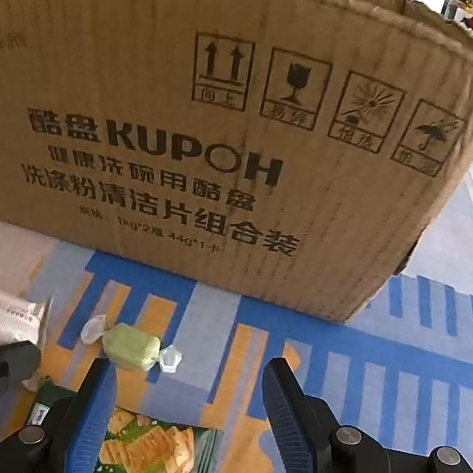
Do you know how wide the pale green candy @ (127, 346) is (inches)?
0.8 in

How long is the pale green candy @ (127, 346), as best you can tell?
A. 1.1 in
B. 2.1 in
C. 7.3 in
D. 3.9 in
A.

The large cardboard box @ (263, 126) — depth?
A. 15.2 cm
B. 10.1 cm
B.

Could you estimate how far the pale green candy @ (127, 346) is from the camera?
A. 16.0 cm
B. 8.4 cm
A.

